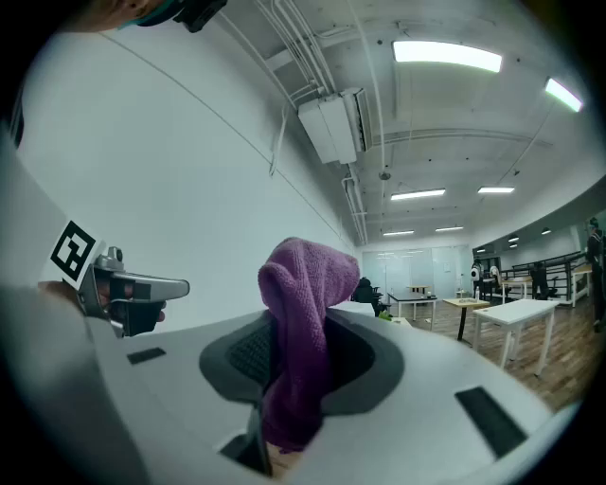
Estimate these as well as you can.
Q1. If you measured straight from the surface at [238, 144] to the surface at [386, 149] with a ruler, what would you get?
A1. Somewhere around 283.6 cm.

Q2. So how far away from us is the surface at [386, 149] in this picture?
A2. Around 231.2 cm.

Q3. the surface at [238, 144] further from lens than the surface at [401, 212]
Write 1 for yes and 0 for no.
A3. 0

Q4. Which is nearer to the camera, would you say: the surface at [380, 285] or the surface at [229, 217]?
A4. It looks like the surface at [229, 217] is nearer.

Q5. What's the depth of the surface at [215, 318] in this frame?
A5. The depth is 62.4 cm.

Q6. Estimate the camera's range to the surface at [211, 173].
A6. That's 67.7 cm.

